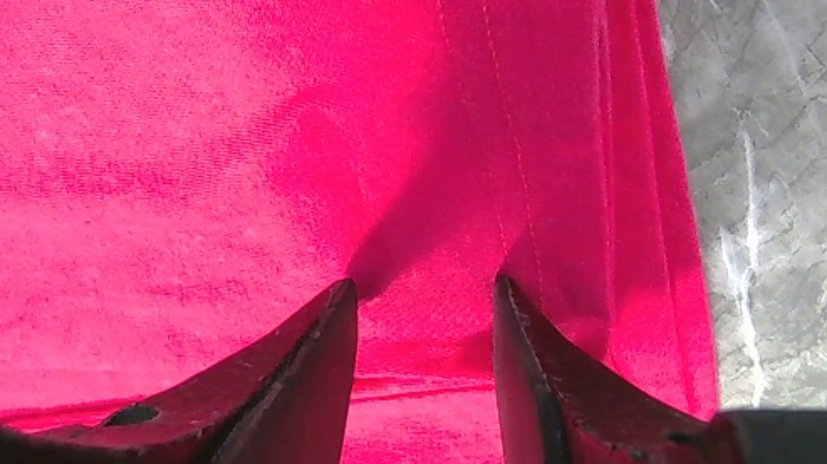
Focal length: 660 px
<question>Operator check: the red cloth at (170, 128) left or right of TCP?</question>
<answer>left</answer>
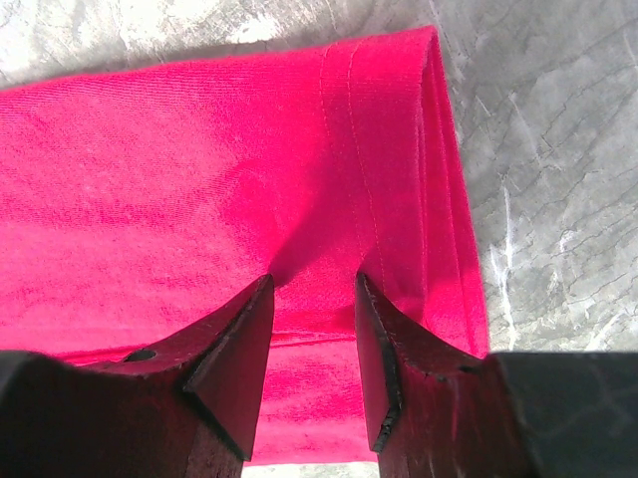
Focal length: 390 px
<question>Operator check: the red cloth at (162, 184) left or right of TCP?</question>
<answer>left</answer>
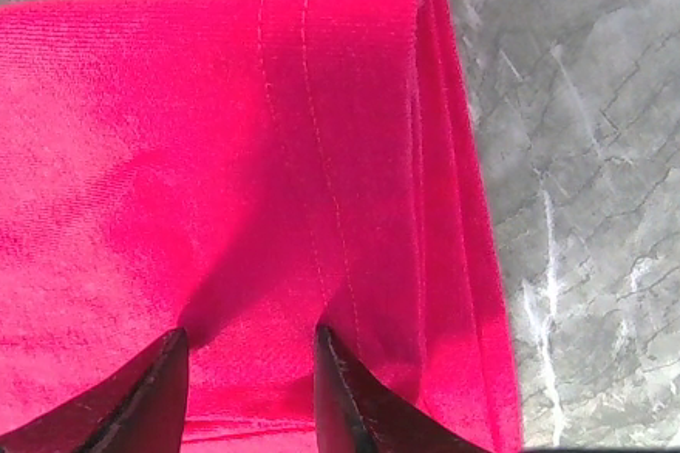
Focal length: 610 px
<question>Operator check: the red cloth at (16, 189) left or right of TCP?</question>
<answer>left</answer>
